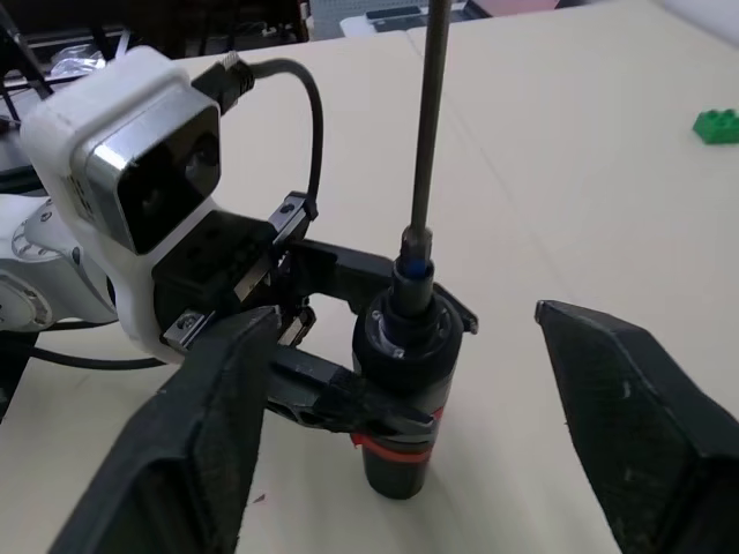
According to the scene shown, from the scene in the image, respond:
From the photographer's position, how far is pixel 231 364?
72 millimetres

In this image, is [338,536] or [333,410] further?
[338,536]

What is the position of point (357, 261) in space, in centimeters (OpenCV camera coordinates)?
(-0.4, -0.7, 17.3)

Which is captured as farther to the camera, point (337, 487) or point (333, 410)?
point (337, 487)

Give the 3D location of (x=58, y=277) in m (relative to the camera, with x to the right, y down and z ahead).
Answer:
(-0.137, -0.001, 0.199)

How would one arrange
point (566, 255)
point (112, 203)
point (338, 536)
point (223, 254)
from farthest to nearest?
point (566, 255), point (338, 536), point (223, 254), point (112, 203)

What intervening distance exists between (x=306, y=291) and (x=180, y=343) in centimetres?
5.6

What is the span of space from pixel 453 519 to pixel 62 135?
0.756ft

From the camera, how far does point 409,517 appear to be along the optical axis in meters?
0.232

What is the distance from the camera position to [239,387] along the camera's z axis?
0.244ft

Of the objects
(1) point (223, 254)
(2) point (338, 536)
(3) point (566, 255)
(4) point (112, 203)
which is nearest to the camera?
(4) point (112, 203)

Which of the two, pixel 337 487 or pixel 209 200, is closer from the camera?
pixel 209 200

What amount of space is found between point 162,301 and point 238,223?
4.0 cm

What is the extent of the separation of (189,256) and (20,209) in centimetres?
12.0

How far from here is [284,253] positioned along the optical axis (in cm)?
18.0

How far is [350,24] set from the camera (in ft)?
3.400

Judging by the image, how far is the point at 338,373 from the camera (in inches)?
5.59

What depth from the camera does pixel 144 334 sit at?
0.168 metres

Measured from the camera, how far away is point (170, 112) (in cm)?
12.6

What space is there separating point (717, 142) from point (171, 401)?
535 millimetres

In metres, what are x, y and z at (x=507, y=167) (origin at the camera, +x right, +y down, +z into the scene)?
(0.132, -0.106, 0.427)

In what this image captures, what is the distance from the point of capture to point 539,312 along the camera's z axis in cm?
10.4
